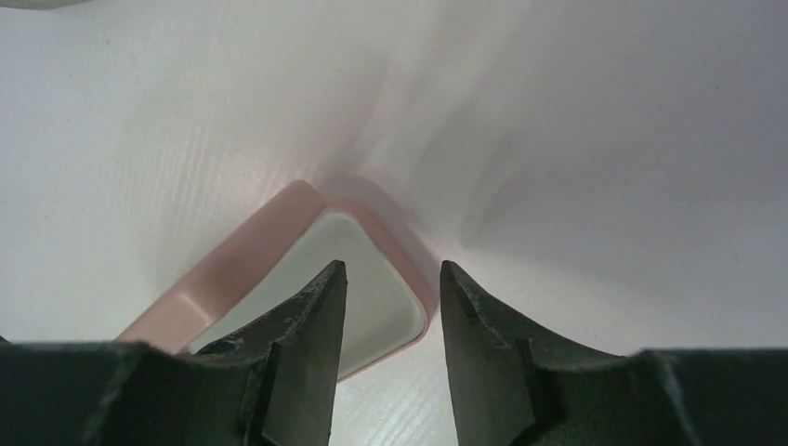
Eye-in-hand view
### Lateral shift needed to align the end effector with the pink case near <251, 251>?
Probably 3.9 centimetres left.

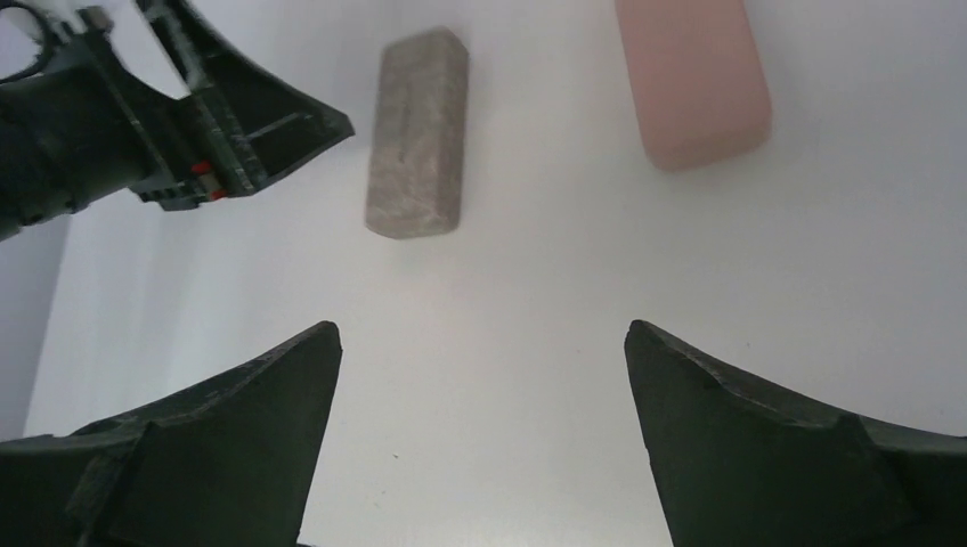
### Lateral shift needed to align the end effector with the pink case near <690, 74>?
Probably 12.0 centimetres right.

